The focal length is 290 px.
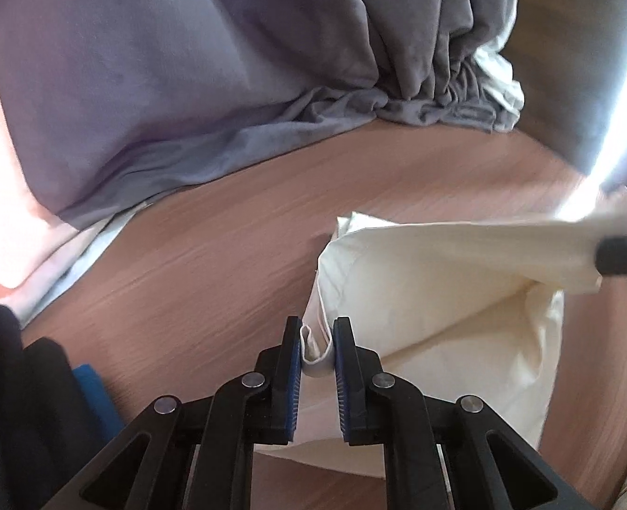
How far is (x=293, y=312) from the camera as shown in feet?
0.750

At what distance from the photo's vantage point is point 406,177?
0.338 meters

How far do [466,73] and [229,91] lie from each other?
1.354 feet

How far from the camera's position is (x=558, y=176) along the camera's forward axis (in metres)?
0.365

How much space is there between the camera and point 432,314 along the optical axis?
17.9 cm

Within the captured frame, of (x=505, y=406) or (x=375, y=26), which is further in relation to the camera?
(x=375, y=26)

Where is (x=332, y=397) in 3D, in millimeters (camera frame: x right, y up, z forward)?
(11, -87, 162)

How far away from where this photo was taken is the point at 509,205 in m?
0.309

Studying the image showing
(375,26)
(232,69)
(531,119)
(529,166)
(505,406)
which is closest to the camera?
(505,406)

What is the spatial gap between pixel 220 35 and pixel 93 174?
7.61 inches

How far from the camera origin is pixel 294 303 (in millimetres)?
234

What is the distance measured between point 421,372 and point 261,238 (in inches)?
7.37

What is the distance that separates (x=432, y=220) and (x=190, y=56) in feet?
0.969

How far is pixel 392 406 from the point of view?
0.213ft

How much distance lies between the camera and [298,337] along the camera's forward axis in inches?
4.18

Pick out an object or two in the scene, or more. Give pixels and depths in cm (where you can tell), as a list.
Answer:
- cream-white folded cotton pants (443, 281)
- brown wood-grain table (208, 262): 26.2 cm

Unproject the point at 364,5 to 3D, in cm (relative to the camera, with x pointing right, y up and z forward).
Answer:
(6.3, 31.4, 25.9)

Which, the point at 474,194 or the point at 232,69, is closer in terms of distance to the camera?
the point at 232,69
